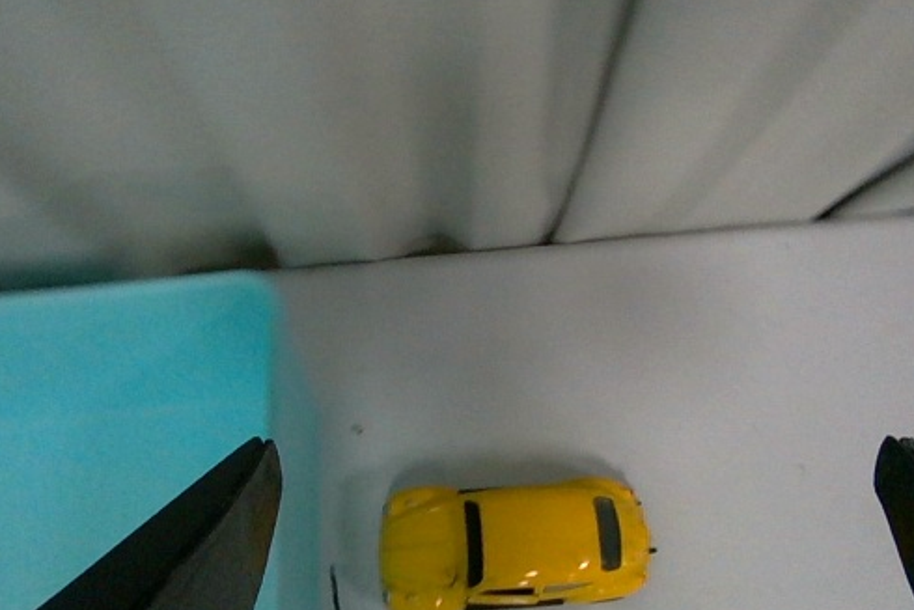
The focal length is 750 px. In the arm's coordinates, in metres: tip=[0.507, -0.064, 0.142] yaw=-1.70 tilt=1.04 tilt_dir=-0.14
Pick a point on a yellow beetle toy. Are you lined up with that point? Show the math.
Yellow beetle toy: at (513, 545)
Going straight down, the gripper lands at: (501, 607)
Gap right in the image ≈ 0.004 m
Gap up in the image ≈ 0.019 m
Image right, in the arm's axes = (cos(yaw), sin(yaw)) = (cos(-1.70), sin(-1.70)) = (-0.129, -0.992)
Image up, in the arm's axes = (-sin(yaw), cos(yaw)) = (0.992, -0.129)
Move = gap right × image right + gap up × image up = 0.004 × (-0.129, -0.992) + 0.019 × (0.992, -0.129) = (0.018, -0.006) m
Target = tip + move = (0.507, -0.064) + (0.018, -0.006) = (0.525, -0.070) m
Length of the move = √(0.018² + (-0.006)²) = 0.019 m
Lined up (within 0.02 m)? 0.019 < 0.02, so yes
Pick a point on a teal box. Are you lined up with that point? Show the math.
Teal box: at (73, 443)
Going straight down, the gripper lands at: (501, 607)
Gap right in the image ≈ -0.174 m
Gap up in the image ≈ 0.060 m
Image right, in the arm's axes = (cos(yaw), sin(yaw)) = (cos(-1.70), sin(-1.70)) = (-0.129, -0.992)
Image up, in the arm's axes = (-sin(yaw), cos(yaw)) = (0.992, -0.129)
Move = gap right × image right + gap up × image up = -0.174 × (-0.129, -0.992) + 0.060 × (0.992, -0.129) = (0.082, 0.165) m
Target = tip + move = (0.507, -0.064) + (0.082, 0.165) = (0.589, 0.101) m
Length of the move = √(0.082² + 0.165²) = 0.184 m
Lined up (within 0.02 m)? 0.184 ≥ 0.02, so no
